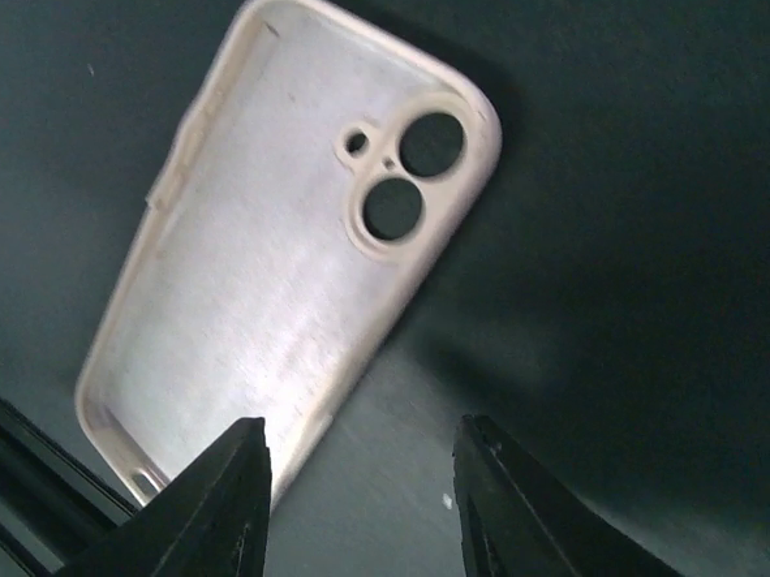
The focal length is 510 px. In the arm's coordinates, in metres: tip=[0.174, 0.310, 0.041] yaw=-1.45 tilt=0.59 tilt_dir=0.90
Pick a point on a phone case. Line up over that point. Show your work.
Phone case: at (258, 296)
Going straight down, the gripper lands at: (420, 394)
Error right in the picture ≈ -0.048 m
Error up in the picture ≈ 0.023 m
Picture right, in the arm's axes = (cos(yaw), sin(yaw)) = (cos(-1.45), sin(-1.45)) = (0.121, -0.993)
Picture up, in the arm's axes = (-sin(yaw), cos(yaw)) = (0.993, 0.121)
Move = error right * picture right + error up * picture up = -0.048 * (0.121, -0.993) + 0.023 * (0.993, 0.121) = (0.017, 0.050) m
New position = tip + move = (0.174, 0.310) + (0.017, 0.050) = (0.191, 0.360) m
Length of the move = sqrt(0.017^2 + 0.050^2) = 0.053 m
Lined up already (within 0.02 m)? 0.053 >= 0.02, so no
